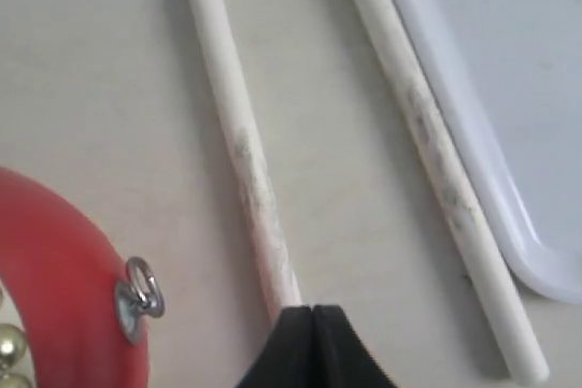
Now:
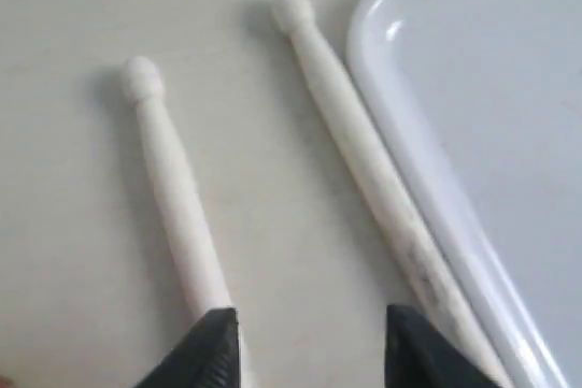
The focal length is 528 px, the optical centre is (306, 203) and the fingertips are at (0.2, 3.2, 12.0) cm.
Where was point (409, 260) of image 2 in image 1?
[407, 103]
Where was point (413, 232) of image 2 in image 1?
[413, 79]
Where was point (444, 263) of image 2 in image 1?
[437, 110]
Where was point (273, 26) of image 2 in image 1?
out of view
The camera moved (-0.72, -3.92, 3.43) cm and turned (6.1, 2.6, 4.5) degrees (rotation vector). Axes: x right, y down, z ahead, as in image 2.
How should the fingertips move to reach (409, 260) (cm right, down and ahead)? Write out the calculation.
Same point in image 1: (407, 103)
Lens distortion: small
Corrected for the turn = (407, 103) rotated by (-6.1, -2.6, -4.5) degrees = (375, 154)
Disparity in y = 154 - 260 = -106 px
Pixels from centre = 154 - 203 = -49 px
Depth = (focal length · move down - pixels from centre · move ahead) / disparity = (528 · (-3.92) - (-49) · 3.43) / (-106) = (-2069.76 - (-168.07)) / (-106) = -1901.69 / (-106) = 17.9 cm
Right of the camera = (x - centre x) · depth / focal length = (409 - 306) · 17.9 / 528 = 3.5 cm
Down from the camera = (y - centre y) · depth / focal length = (260 - 203) · 17.9 / 528 = 1.9 cm
Offset = (right, down, depth) - fingertips = (3.5, 1.9, 17.9) - (0.2, 3.2, 12.0) = (3.3, -1.3, 5.9) cm
Between the fingers? no
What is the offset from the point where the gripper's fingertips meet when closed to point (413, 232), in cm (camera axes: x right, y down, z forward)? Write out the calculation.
Same point in image 1: (413, 79)
Lens distortion: small
Corrected for the turn = (413, 79) rotated by (-6.1, -2.6, -4.5) degrees = (379, 131)
Disparity in y = 131 - 232 = -101 px
Pixels from centre = 131 - 203 = -72 px
Depth = (focal length · move down - pixels from centre · move ahead) / disparity = (528 · (-3.92) - (-72) · 3.43) / (-101) = (-2069.76 - (-246.96)) / (-101) = -1822.8 / (-101) = 18.0 cm
Right of the camera = (x - centre x) · depth / focal length = (413 - 306) · 18.0 / 528 = 3.6 cm
Down from the camera = (y - centre y) · depth / focal length = (232 - 203) · 18.0 / 528 = 1.0 cm
Offset = (right, down, depth) - fingertips = (3.6, 1.0, 18.0) - (0.2, 3.2, 12.0) = (3.4, -2.2, 6.0) cm
Between the fingers? no
